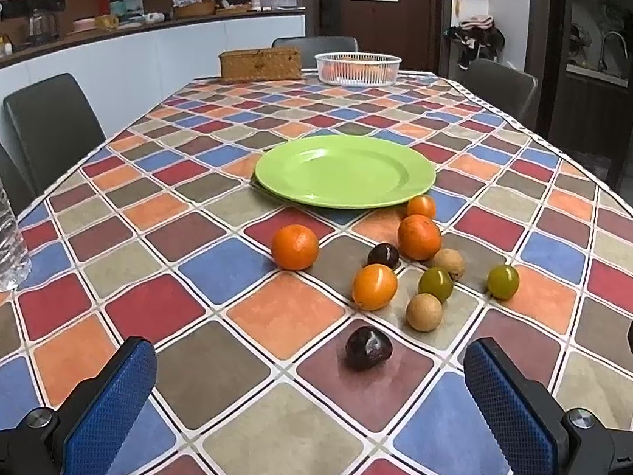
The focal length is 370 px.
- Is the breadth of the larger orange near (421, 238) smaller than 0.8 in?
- no
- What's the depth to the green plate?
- approximately 18.4 in
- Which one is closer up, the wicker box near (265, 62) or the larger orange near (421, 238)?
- the larger orange
